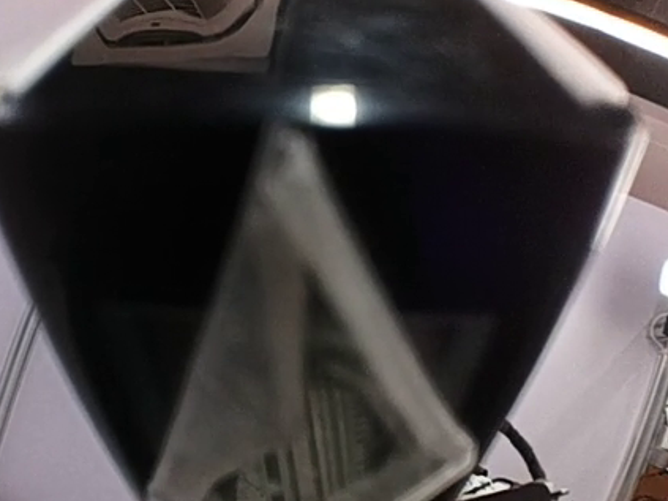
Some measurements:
which is deeper pixel <652, 218> or pixel <108, 346> pixel <652, 218>
which is deeper pixel <634, 18> or pixel <580, 359> pixel <634, 18>
distance camera pixel <632, 231> 80.1 cm
How far from the camera would you say pixel <103, 452> is? 81.4 cm
